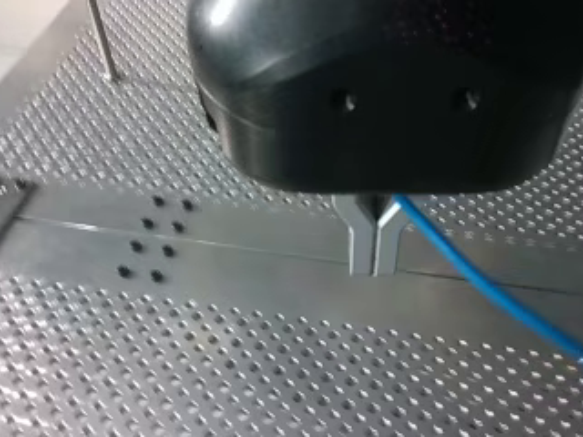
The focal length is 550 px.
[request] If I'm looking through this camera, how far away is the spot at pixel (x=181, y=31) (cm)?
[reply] Estimated at 78.8 cm.
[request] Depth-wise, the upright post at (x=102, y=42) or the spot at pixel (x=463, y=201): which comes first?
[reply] Going with the spot at pixel (x=463, y=201).
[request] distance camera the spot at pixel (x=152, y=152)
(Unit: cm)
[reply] 62.6 cm or so.
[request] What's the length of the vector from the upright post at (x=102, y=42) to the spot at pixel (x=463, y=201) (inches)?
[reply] Somewhere around 17.8 in.
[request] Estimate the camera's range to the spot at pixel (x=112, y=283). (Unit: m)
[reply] I'd estimate 0.512 m.
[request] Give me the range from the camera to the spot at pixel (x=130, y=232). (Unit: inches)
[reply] Estimated at 21.7 in.
